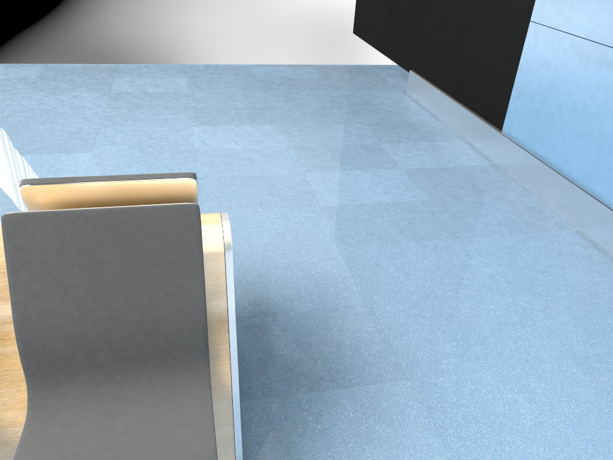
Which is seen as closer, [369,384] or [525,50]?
[369,384]

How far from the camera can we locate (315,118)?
15.6 ft

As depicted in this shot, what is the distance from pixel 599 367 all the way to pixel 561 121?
5.73 ft

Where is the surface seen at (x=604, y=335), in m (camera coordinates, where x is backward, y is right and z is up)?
(-2.43, 1.36, -0.48)

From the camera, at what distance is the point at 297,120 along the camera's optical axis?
471 centimetres

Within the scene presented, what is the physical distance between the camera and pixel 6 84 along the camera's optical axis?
513 centimetres

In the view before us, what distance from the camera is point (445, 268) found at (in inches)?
112

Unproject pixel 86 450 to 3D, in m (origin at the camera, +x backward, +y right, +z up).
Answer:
(-1.33, -0.55, -0.55)

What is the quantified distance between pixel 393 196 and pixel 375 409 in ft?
5.91

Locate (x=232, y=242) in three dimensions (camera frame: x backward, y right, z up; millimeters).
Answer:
(-2934, -409, -68)

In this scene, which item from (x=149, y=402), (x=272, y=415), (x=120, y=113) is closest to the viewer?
(x=149, y=402)

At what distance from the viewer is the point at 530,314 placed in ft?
8.31

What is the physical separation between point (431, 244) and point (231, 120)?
2320 mm

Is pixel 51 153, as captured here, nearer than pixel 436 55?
Yes

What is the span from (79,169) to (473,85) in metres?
3.55

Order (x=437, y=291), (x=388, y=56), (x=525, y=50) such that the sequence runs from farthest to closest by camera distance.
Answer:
(x=388, y=56)
(x=525, y=50)
(x=437, y=291)

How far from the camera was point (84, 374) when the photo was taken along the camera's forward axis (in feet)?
4.82

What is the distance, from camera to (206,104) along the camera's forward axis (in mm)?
4939

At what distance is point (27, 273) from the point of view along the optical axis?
1.36 metres

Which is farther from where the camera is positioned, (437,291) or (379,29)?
(379,29)

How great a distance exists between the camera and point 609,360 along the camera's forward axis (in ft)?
7.53

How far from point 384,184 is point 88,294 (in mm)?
2584

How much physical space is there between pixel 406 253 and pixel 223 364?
5.19 ft
